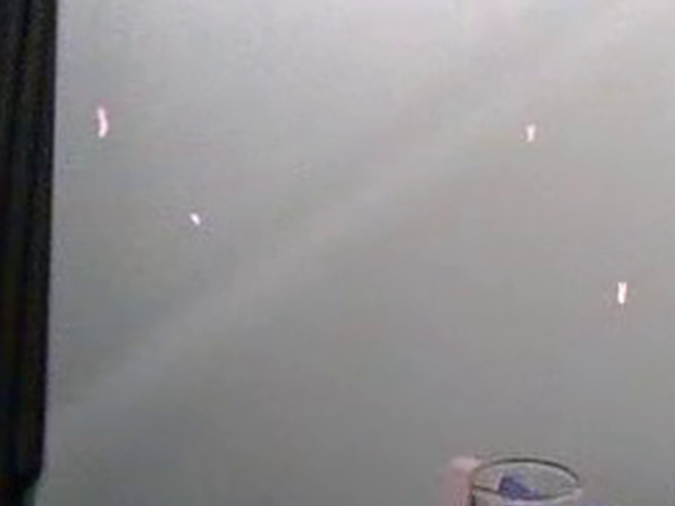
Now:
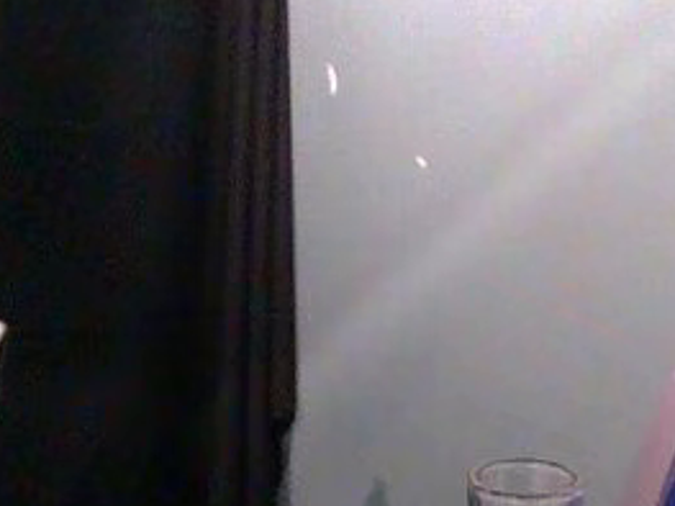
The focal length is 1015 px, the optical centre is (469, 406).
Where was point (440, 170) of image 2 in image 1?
[215, 230]
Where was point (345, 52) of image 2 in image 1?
[119, 93]
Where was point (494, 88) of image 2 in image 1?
[276, 155]
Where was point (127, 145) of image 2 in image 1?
out of view
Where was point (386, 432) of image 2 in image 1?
[143, 495]
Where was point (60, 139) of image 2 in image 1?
out of view
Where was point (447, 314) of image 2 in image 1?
[216, 377]
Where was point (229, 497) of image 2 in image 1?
out of view
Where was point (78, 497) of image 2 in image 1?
out of view
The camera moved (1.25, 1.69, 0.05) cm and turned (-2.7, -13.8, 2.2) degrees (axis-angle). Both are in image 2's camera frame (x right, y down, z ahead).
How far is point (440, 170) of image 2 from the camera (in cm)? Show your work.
Same point in image 1: (215, 230)
Lens distortion: small
With the camera's turn undone = (215, 230) rotated by (2.7, 13.8, -2.2) degrees = (456, 191)
Parallax in y = 191 − 170 = 21 px
Pixels from centre = 191 − 406 = -215 px
Depth = (focal length × move down − pixels from centre × move ahead) / parallax = (1015 × 1.69 − (-215) × 0.05) / 21 = (1715.35 − (-10.75)) / 21 = 1726.1 / 21 = 82.2 cm
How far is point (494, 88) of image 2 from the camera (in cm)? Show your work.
Same point in image 1: (276, 155)
Lens distortion: small
With the camera's turn undone = (276, 155) rotated by (2.7, 13.8, -2.2) degrees = (512, 111)
Parallax in y = 111 − 88 = 23 px
Pixels from centre = 111 − 406 = -295 px
Depth = (focal length × move down − pixels from centre × move ahead) / parallax = (1015 × 1.69 − (-295) × 0.05) / 23 = (1715.35 − (-14.75)) / 23 = 1730.1 / 23 = 75.2 cm
